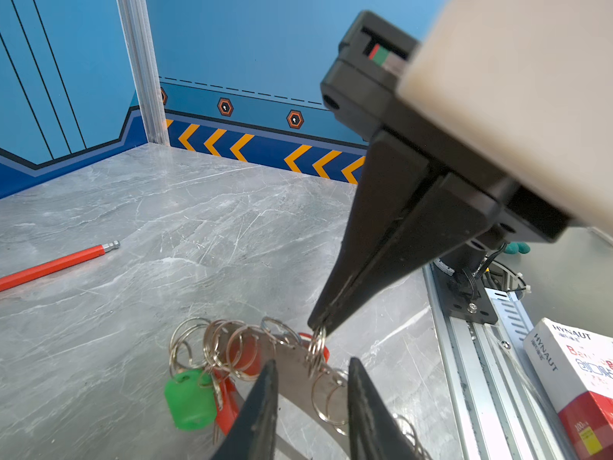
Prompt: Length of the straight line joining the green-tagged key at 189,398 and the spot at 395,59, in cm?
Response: ~16.8 centimetres

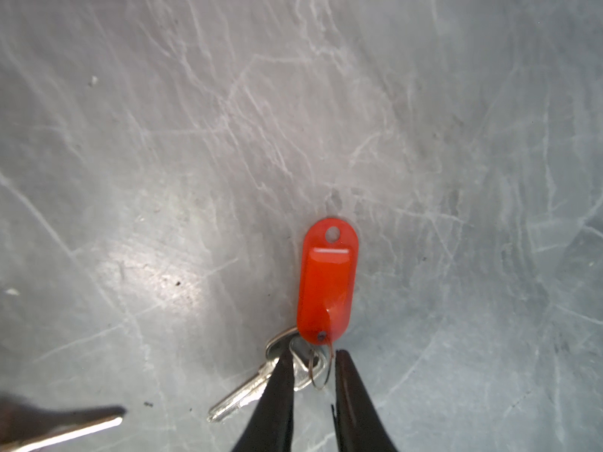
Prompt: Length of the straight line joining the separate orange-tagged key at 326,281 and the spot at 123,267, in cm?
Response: ~7.2 centimetres

